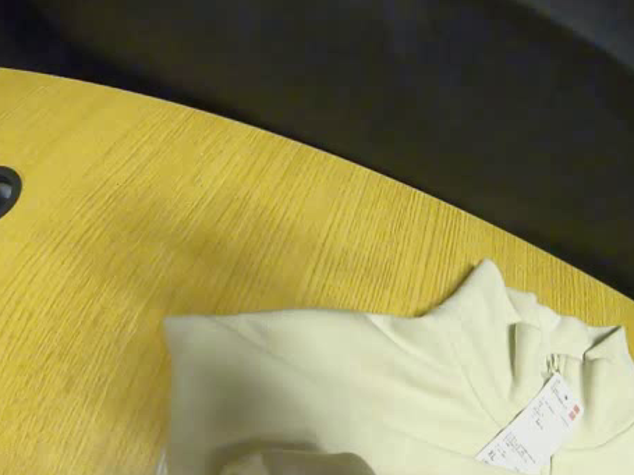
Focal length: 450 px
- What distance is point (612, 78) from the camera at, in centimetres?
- 21.3 centimetres.
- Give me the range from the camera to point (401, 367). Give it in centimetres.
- 23.9 centimetres.
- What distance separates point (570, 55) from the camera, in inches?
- 8.6 inches.
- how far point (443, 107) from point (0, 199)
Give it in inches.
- 12.4 inches.
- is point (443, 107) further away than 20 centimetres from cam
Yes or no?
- Yes.
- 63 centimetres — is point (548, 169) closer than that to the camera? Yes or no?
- Yes.
